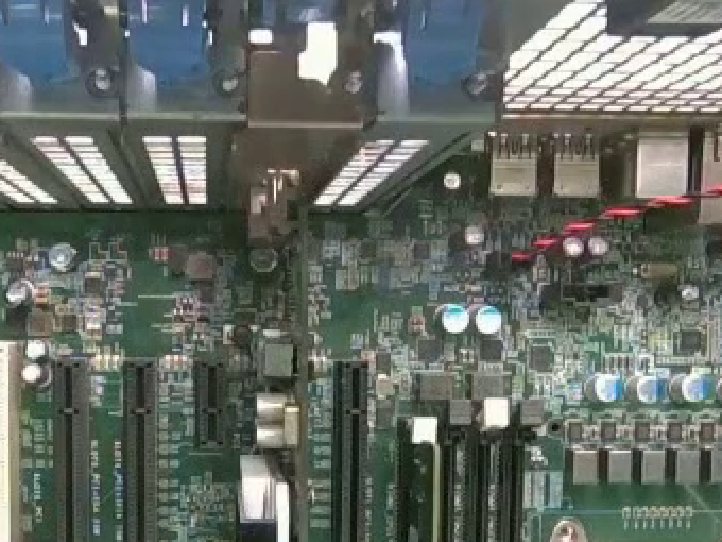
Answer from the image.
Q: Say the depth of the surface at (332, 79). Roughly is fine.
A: 142 mm.
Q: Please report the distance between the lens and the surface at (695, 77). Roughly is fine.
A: 200 mm.
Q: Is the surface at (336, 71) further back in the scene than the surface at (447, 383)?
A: No.
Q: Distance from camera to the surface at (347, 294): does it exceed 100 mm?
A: Yes.
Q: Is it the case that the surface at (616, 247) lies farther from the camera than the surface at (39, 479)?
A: Yes.
